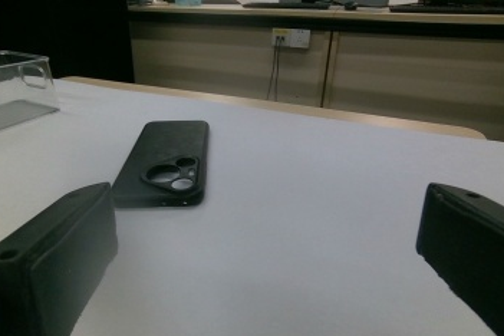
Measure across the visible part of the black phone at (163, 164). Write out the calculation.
Real span ≈ 7.5 cm
Edges: (124, 164), (206, 164)
Apparent span = 206 - 124 = 82 px
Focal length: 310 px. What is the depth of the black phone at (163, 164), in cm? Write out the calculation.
Depth = focal length × real span / apparent span = 310 × 7.5 / 82 = 28.4 cm
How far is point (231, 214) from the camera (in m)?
0.24
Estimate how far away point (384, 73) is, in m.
1.37
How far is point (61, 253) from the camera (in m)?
0.06
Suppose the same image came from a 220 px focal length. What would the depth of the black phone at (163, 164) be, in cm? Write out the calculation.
Depth = focal length × real span / apparent span = 220 × 7.5 / 82 = 20.1 cm
